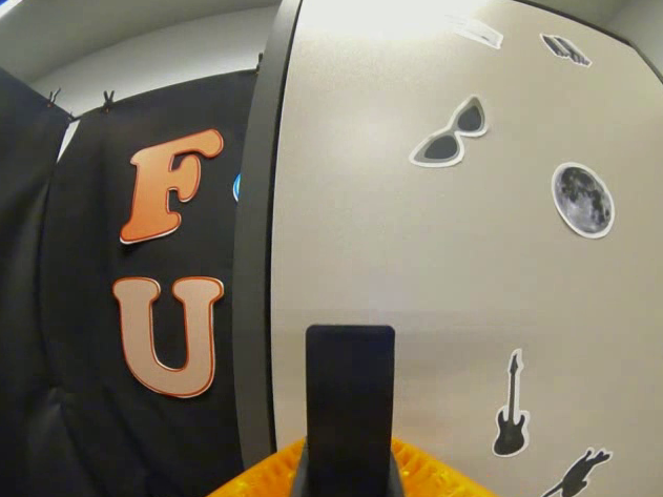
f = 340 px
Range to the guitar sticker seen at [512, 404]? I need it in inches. 5.3
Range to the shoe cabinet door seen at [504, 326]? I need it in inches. 5.7
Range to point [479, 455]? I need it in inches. 5.0
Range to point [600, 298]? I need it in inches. 5.5
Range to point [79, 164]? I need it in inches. 32.0
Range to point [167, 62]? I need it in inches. 37.8
